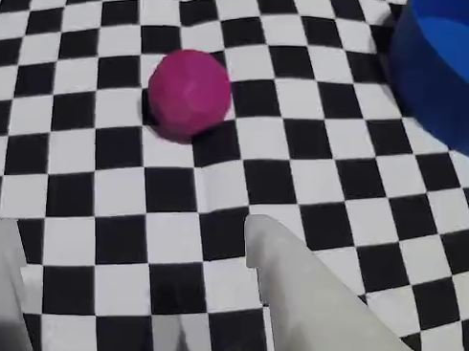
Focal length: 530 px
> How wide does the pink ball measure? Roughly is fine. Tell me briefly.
The real-world width of the pink ball is close to 33 mm.
